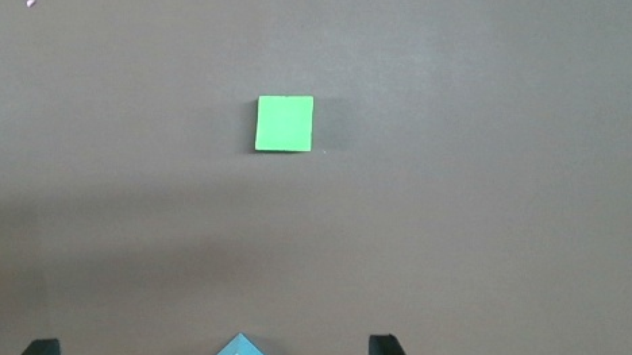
- Jaw opening for the small matte green cube?
- around 5.8 cm
- Work out how far the small matte green cube is from the camera's viewpoint.
- around 56.0 cm
